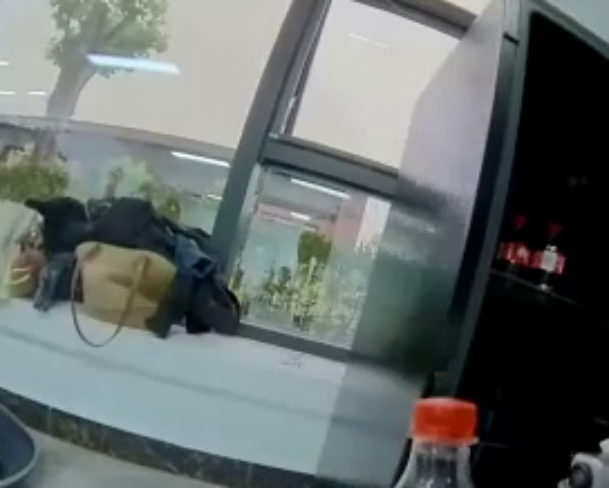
**Roughly how far is the surface at [258, 146] from the open fridge @ [596, 285] in the actual scene?**
around 1029mm

**Which of the surface at [160, 352] and the surface at [258, 146] is the camera farther from?**
the surface at [258, 146]

**the surface at [256, 204] further than 810mm from cam**
yes

**Estimate depth: the open fridge @ [596, 285].**
around 454mm

**how far past the surface at [473, 289] is the surface at [303, 79], depth-wise**
around 982mm

**Between the surface at [336, 280] and the surface at [247, 236], what's the distance?**
around 352mm

**The surface at [256, 204] from the surface at [303, 79], distance?**
around 517mm

